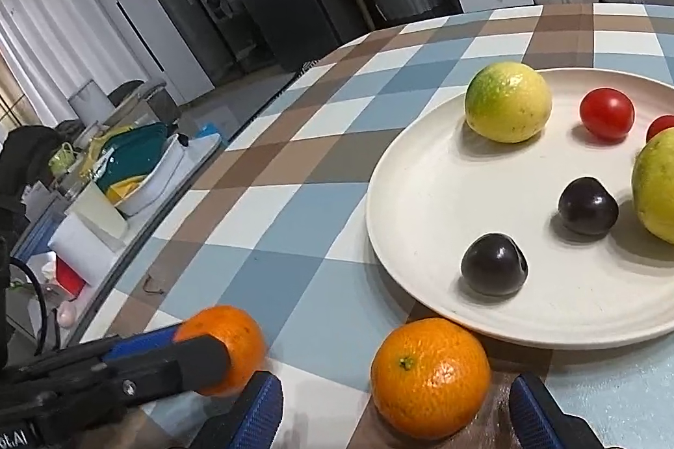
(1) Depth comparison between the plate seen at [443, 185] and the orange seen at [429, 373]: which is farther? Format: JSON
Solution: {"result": "plate"}
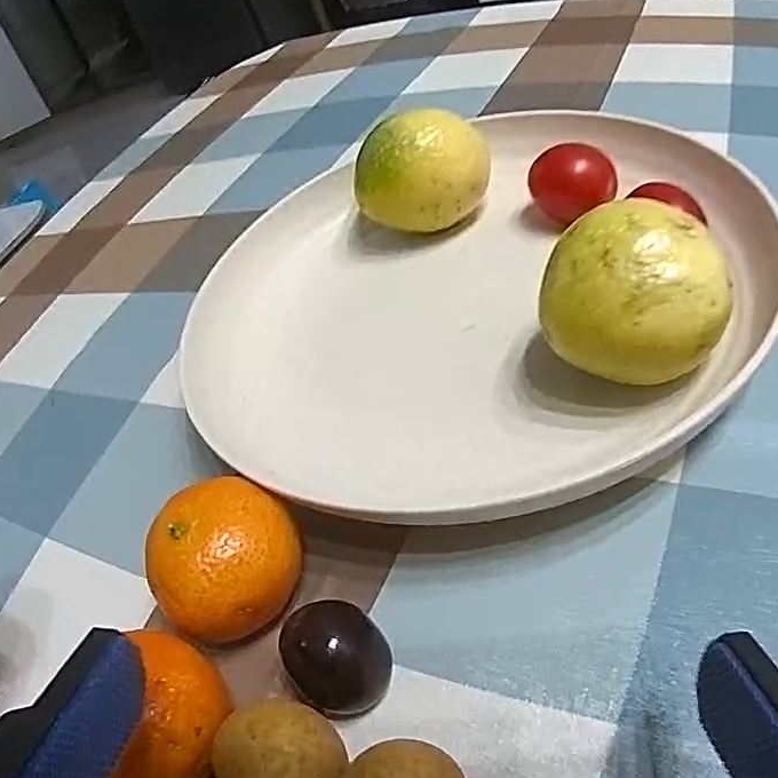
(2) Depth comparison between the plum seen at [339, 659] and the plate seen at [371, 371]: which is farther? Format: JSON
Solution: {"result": "plate"}
